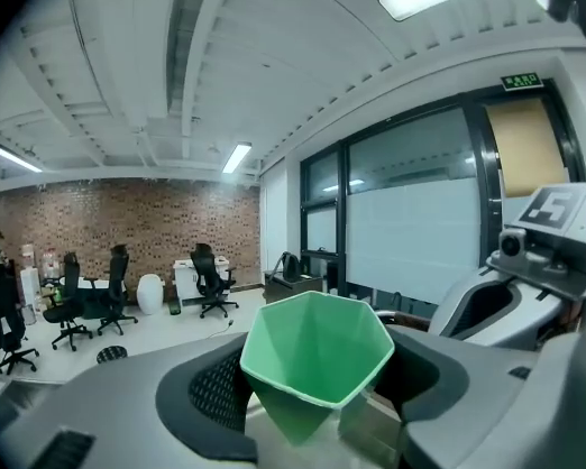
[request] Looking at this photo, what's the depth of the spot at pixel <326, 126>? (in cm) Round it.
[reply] About 208 cm from the camera.
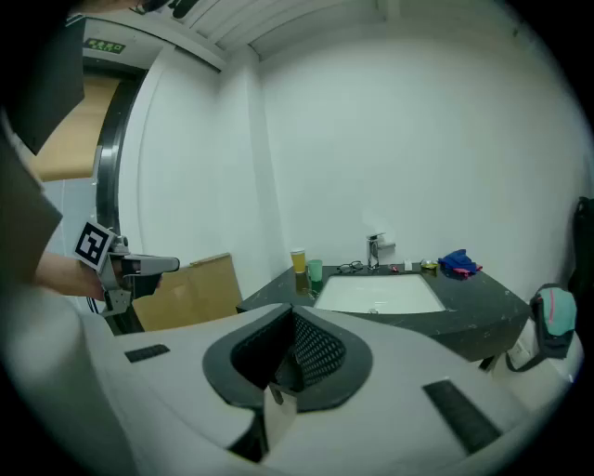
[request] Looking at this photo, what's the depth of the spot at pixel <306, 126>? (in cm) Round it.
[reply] About 74 cm from the camera.
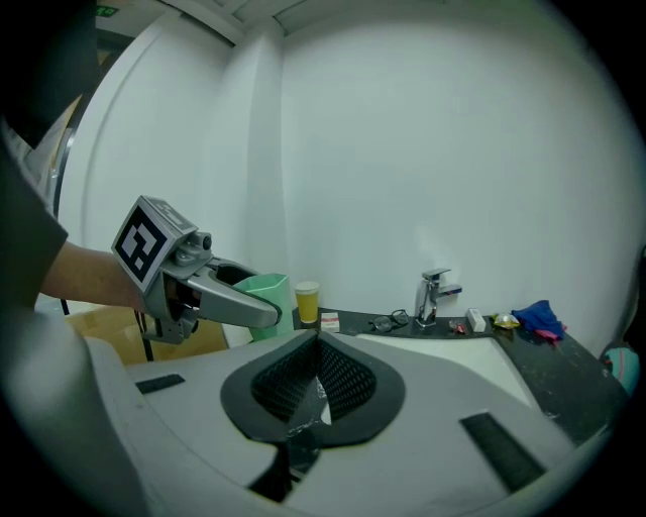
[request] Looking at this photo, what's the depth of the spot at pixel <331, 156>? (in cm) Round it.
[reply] About 52 cm from the camera.
